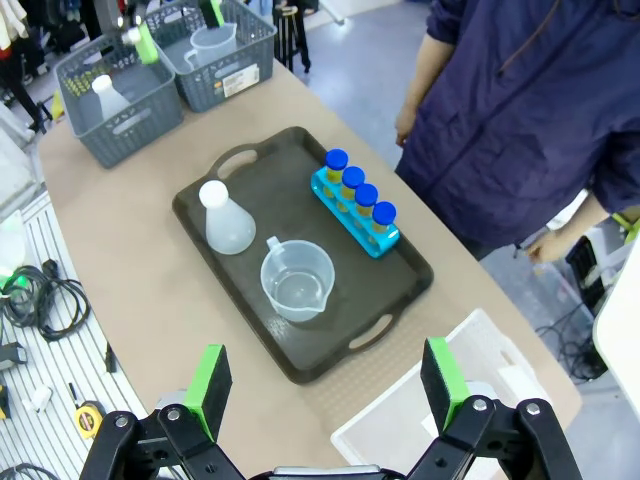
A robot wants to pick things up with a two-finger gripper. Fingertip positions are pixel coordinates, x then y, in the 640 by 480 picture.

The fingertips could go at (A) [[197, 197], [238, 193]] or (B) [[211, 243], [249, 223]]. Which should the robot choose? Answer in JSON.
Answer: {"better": "A", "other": "misses"}

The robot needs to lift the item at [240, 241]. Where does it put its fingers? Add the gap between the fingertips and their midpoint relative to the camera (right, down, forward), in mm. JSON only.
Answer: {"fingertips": [[198, 216], [241, 198]], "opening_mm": 67, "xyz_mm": [-142, -56, 498]}

